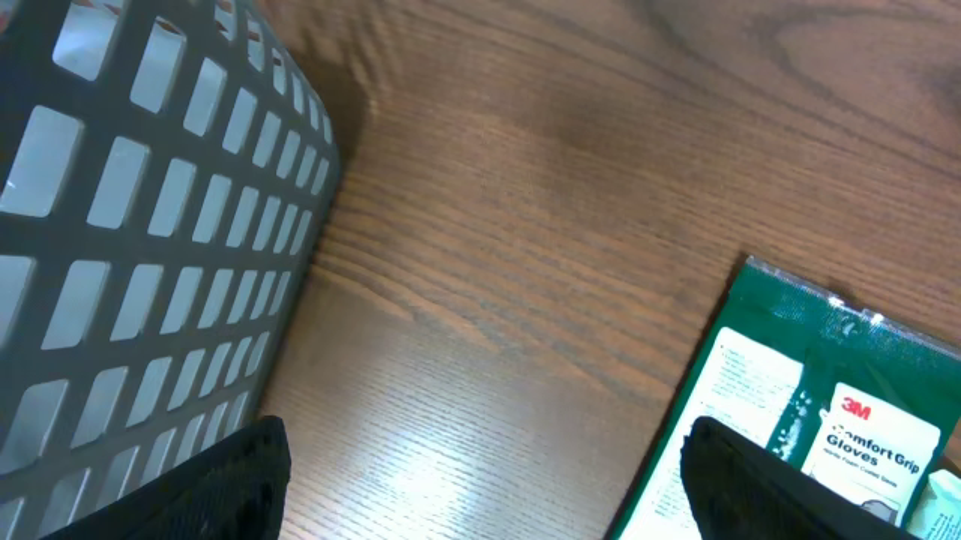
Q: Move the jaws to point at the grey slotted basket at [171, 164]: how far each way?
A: Move 10.0 cm to the left and 3.4 cm up.
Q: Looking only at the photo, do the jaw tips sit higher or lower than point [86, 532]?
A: In the photo, the jaw tips appear higher than point [86, 532].
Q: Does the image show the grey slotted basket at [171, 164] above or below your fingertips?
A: In the image, the grey slotted basket at [171, 164] is above the fingertips.
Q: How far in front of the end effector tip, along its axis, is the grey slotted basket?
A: The grey slotted basket: 8.4 cm.
